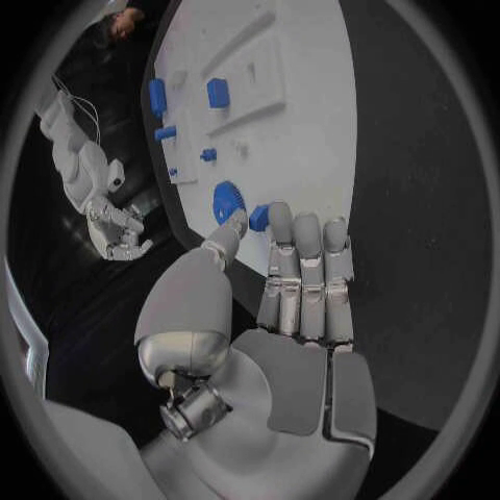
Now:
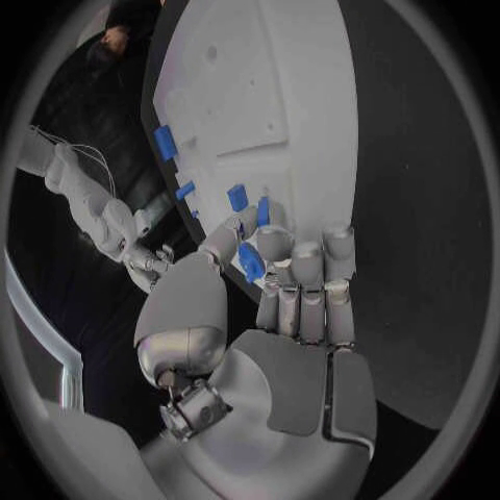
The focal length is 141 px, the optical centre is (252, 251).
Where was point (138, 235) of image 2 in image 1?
[107, 186]
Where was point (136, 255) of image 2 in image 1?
[99, 202]
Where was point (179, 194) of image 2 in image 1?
[158, 135]
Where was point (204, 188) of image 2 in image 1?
[186, 126]
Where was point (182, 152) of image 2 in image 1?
[172, 103]
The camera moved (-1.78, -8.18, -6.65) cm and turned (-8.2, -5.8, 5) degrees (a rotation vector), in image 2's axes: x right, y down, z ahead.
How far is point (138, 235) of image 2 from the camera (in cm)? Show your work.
Match in image 1: (107, 186)
Lens distortion: too large to triangulate
Depth ~ 26.1 cm
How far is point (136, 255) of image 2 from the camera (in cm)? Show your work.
Match in image 1: (99, 202)
Lens distortion: too large to triangulate
Depth ~ 24.4 cm
